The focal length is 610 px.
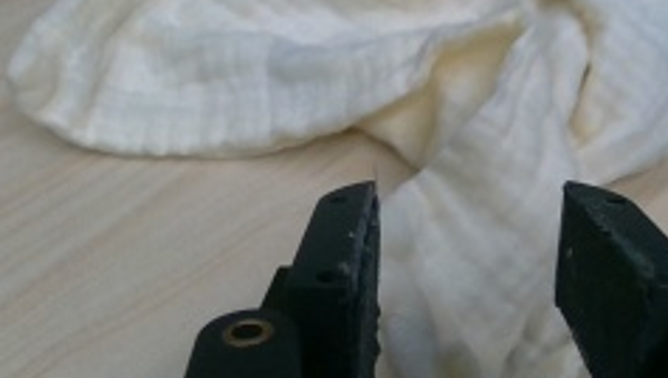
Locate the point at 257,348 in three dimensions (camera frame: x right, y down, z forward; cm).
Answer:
(-0.8, 1.8, 6.9)

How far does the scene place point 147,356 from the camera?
167 mm

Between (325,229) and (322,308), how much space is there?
1.7cm

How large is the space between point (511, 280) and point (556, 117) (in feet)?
0.150

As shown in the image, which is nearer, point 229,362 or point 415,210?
point 229,362

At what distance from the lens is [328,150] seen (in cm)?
20.0

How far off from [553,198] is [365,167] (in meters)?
0.068

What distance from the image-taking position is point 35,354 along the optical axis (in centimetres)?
17.0

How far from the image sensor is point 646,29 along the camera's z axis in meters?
0.180

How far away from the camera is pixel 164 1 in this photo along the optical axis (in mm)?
242

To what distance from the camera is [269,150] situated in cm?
19.9

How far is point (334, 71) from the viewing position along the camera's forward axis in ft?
0.651

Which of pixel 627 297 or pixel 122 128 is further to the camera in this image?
pixel 122 128

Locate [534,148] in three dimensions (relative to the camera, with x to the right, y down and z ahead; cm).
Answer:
(5.0, -1.0, 14.8)

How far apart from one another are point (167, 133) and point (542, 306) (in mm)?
130

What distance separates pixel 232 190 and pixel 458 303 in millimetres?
82

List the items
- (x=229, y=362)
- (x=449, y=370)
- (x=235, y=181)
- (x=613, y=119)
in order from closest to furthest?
(x=229, y=362) < (x=449, y=370) < (x=613, y=119) < (x=235, y=181)

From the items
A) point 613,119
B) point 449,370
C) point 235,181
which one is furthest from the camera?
point 235,181

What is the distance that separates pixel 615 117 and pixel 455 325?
82 mm

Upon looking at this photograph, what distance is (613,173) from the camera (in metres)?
0.174

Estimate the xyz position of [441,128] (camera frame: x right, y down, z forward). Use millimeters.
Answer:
(32, -18, 180)

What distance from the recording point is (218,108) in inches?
8.23

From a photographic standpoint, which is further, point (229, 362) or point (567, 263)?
point (567, 263)
